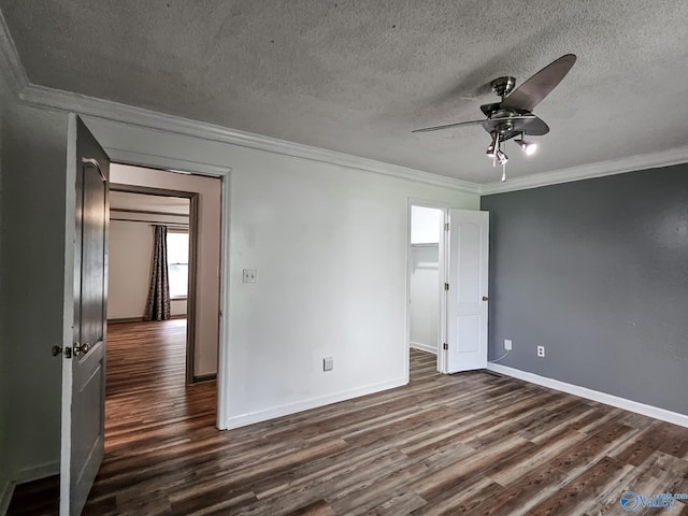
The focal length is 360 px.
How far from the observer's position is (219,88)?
2121mm

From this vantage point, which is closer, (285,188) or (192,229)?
(285,188)

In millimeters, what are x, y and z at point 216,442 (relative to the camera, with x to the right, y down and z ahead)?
(-950, 1375, 2654)

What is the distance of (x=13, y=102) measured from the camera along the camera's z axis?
2.08 m

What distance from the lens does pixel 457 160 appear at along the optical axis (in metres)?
3.54

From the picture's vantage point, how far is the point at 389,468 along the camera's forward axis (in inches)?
92.8

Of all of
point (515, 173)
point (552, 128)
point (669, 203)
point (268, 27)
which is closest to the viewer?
point (268, 27)

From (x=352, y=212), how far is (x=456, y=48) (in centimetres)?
198

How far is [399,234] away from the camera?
3.87m

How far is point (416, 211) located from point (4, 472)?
5.16 meters

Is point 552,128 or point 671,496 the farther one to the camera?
point 552,128

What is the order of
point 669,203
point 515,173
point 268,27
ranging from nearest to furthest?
point 268,27
point 669,203
point 515,173

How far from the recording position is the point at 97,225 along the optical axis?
2.07m

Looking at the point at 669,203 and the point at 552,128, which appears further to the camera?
the point at 669,203

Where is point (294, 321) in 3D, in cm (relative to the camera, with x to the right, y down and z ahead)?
(-45, 57, 317)

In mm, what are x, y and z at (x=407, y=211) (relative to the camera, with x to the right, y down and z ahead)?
(710, -519, 3949)

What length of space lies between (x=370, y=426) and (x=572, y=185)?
3.26 meters

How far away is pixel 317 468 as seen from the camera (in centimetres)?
235

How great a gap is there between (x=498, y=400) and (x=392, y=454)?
1.59m

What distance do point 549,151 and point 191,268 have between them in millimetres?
3835

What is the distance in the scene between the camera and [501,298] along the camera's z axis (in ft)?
14.8

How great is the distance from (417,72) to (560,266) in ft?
9.97

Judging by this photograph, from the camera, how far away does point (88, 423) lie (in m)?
2.00
